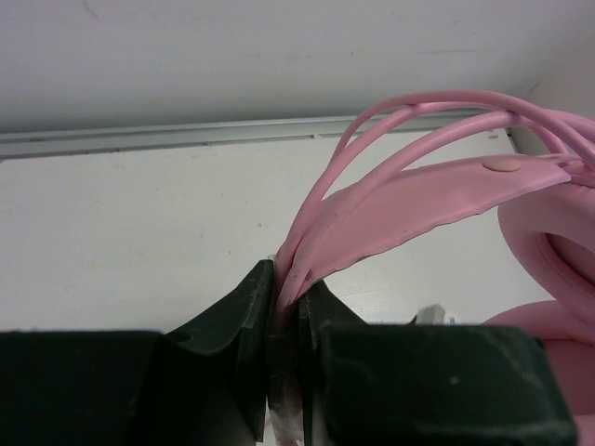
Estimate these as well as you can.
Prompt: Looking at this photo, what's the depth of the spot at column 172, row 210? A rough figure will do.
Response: Approximately 595mm

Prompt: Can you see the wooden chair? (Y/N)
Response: N

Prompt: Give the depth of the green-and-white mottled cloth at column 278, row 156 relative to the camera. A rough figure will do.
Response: Not in the image

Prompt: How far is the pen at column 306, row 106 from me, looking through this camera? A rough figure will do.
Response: Not found

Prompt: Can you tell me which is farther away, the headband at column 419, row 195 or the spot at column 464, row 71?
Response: The spot at column 464, row 71

